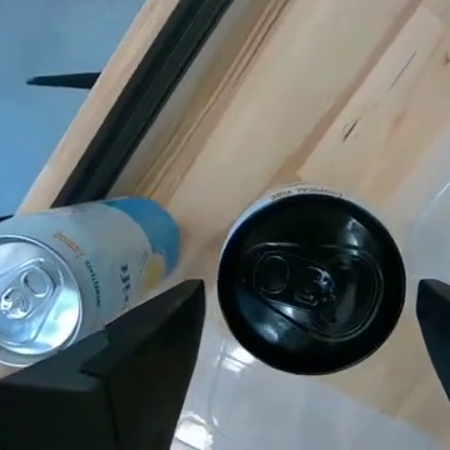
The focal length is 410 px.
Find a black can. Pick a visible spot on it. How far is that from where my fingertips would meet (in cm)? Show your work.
Where the fingertips would meet: at (317, 299), depth ≈ 11.0 cm
Black can: at (313, 281), depth ≈ 10.9 cm
Forward = object depth − fingertip depth = 10.9 − 11.0 = -0.1 cm
Right of the fingertips ≈ -0.1 cm
Down from the fingertips ≈ -0.5 cm
Total distance = √(forward² + right² + down²) = √((-0.1)² + (-0.1)² + (-0.5)²) = 0.5 cm
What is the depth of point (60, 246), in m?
0.16
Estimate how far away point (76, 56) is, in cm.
106.3
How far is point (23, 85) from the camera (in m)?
1.08
